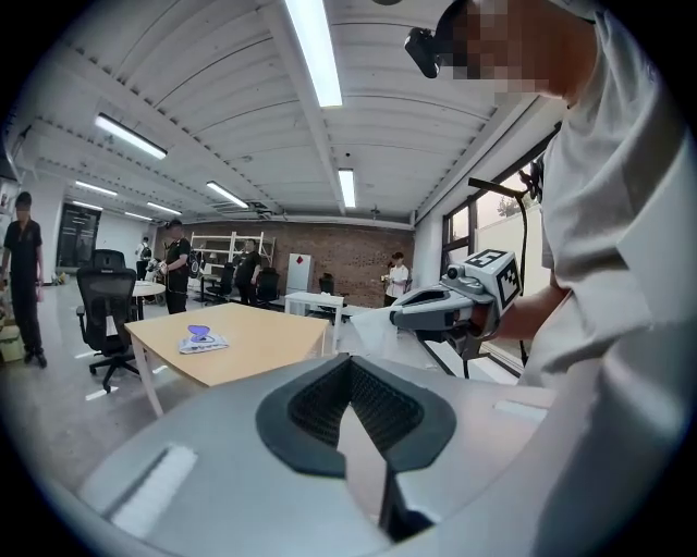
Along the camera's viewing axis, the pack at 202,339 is 60 cm out.
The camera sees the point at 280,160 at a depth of 238 cm.
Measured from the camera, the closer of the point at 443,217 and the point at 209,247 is the point at 443,217.
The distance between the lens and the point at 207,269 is 396 cm.
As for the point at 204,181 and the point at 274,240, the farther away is the point at 274,240.
